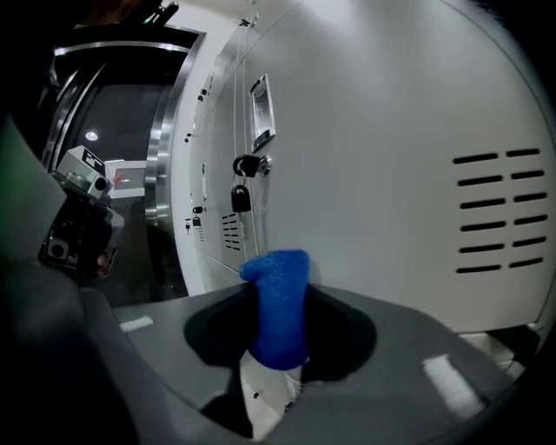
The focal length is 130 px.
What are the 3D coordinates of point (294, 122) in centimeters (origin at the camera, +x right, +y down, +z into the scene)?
(1.4, -9.0, 10.6)

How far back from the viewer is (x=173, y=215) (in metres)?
0.571

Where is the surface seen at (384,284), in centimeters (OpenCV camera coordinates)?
(7.1, 4.4, 6.9)

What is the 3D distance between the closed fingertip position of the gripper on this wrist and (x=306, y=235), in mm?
51

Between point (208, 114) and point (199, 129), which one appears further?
point (199, 129)

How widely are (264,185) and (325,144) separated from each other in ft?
0.258

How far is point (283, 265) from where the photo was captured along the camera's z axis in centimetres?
8.5

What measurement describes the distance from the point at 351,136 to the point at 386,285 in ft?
0.342

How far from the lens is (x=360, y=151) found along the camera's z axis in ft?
0.237

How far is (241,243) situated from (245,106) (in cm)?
21.7

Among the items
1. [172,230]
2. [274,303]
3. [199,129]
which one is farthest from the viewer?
[172,230]

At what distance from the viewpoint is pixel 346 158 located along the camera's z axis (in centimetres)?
8.0

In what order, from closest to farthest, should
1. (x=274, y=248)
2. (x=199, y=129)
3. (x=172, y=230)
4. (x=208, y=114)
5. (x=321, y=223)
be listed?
(x=321, y=223) < (x=274, y=248) < (x=208, y=114) < (x=199, y=129) < (x=172, y=230)

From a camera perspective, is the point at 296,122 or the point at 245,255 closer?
the point at 296,122

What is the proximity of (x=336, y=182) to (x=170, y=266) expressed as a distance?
82.4 centimetres

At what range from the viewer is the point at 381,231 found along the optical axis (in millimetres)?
70

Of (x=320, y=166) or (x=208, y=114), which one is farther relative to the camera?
(x=208, y=114)

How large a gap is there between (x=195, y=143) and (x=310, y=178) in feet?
2.018

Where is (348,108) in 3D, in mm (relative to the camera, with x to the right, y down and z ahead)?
(50, -80, 71)

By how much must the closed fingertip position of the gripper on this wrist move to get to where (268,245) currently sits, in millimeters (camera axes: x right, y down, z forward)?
(-5, -23, 45)

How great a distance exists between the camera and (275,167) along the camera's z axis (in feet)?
0.424

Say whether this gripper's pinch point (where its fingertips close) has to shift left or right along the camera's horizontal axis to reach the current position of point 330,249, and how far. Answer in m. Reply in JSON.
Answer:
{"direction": "right", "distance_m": 0.047}

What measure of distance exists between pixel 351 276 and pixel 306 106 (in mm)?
146

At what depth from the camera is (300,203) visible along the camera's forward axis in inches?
4.45

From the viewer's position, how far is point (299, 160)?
0.355ft

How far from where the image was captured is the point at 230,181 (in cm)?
21.2

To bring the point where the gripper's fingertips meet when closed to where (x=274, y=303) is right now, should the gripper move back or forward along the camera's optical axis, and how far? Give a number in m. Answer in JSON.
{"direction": "back", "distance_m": 0.028}
